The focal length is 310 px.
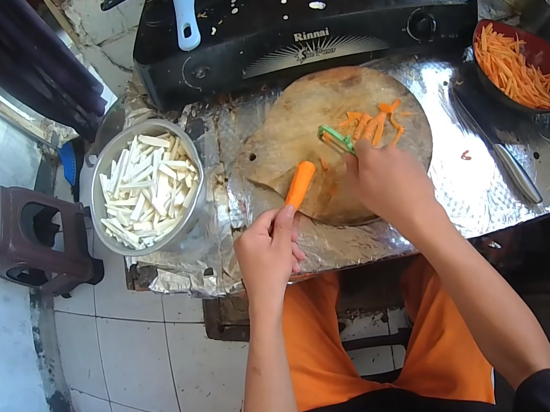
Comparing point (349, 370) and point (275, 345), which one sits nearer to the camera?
point (275, 345)

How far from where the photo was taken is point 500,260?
0.625 meters

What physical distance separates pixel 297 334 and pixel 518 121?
49.2cm

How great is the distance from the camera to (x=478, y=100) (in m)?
0.388

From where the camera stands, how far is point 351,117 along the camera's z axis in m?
0.406

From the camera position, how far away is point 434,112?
0.401 metres

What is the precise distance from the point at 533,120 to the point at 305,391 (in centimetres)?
57.0

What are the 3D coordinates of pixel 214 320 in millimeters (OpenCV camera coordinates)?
(-224, 400, 1006)

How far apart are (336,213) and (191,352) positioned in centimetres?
94.2

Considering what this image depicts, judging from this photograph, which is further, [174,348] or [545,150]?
[174,348]

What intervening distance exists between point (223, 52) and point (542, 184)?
531 mm

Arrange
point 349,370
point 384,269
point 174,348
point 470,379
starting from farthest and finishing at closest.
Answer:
point 174,348
point 384,269
point 349,370
point 470,379

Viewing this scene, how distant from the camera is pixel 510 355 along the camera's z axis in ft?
0.687

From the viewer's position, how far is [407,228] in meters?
0.278

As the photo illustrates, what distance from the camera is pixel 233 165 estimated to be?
0.455m

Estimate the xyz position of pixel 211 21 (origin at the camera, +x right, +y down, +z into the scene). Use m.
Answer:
(-0.108, -0.276, 0.399)

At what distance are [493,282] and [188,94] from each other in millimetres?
489

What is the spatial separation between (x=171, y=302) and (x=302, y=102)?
967 millimetres

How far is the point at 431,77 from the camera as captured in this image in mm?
410

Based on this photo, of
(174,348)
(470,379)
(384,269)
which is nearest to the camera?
(470,379)

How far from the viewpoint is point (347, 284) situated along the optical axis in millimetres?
925

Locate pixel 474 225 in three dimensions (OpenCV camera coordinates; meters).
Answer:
(0.268, 0.032, 0.350)
